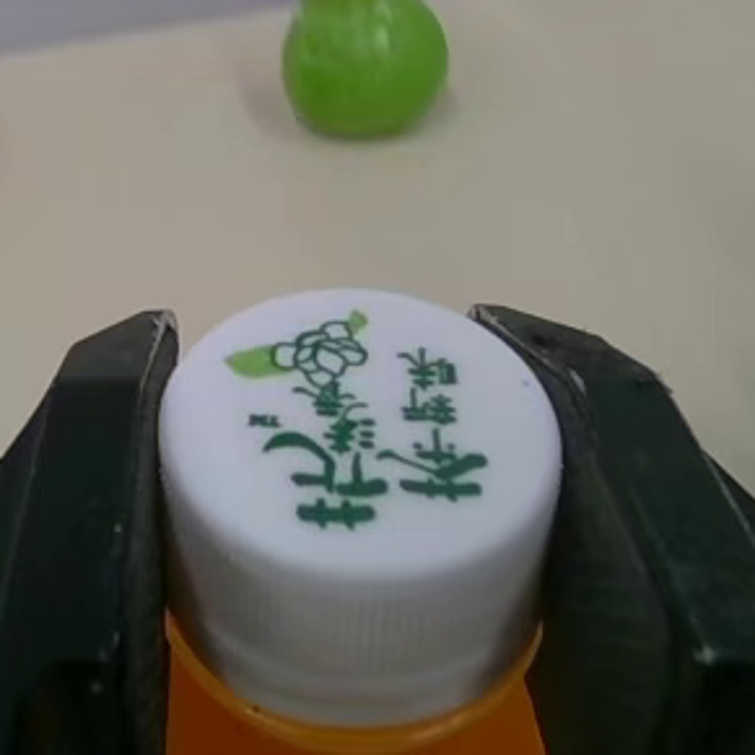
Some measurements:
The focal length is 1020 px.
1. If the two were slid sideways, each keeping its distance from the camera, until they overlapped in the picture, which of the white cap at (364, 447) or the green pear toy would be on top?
the white cap
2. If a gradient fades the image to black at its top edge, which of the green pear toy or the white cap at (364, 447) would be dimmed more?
the green pear toy
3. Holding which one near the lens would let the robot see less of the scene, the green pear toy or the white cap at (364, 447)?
the green pear toy
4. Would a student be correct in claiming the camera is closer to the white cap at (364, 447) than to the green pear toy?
yes
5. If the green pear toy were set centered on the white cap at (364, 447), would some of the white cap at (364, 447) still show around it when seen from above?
no
